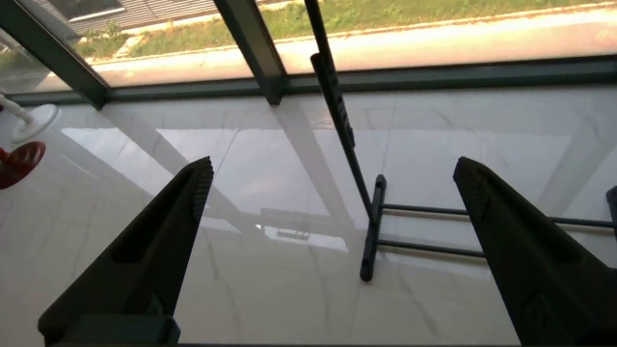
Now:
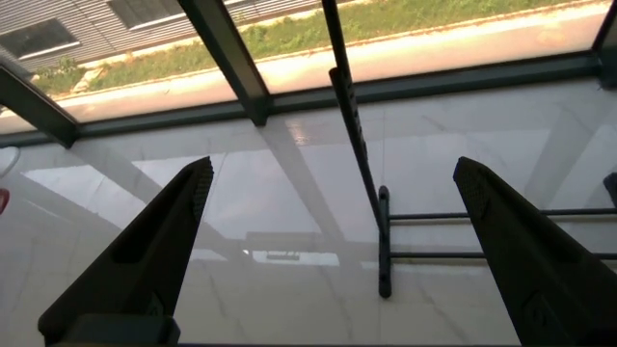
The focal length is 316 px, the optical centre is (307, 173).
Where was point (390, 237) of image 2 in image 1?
[380, 225]
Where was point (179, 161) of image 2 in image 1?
[195, 132]
